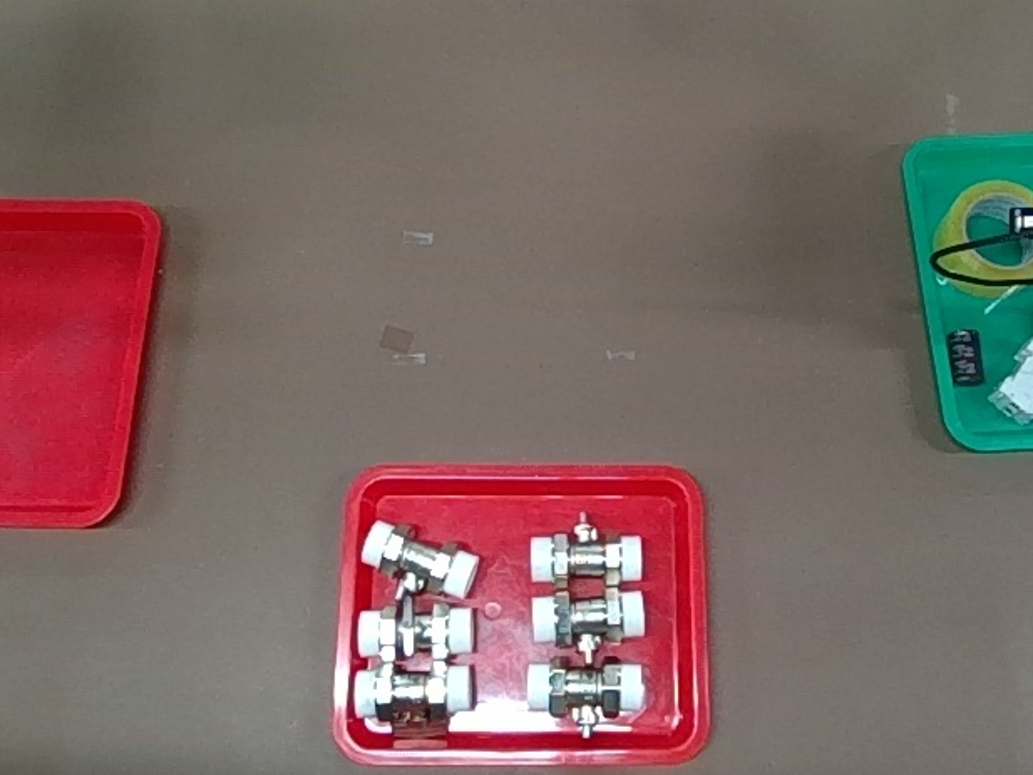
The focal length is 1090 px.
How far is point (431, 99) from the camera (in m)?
1.202
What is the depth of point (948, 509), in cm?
105.5
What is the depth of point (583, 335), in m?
1.110
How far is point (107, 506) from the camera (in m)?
1.042
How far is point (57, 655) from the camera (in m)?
1.008
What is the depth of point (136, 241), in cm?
112.4
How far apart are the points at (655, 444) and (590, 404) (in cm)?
7.6
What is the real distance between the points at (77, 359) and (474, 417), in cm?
40.5
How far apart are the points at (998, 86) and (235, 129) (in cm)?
83.7
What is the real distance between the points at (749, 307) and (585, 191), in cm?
21.3
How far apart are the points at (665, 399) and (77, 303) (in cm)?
60.8
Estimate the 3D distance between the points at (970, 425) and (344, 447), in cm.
61.5
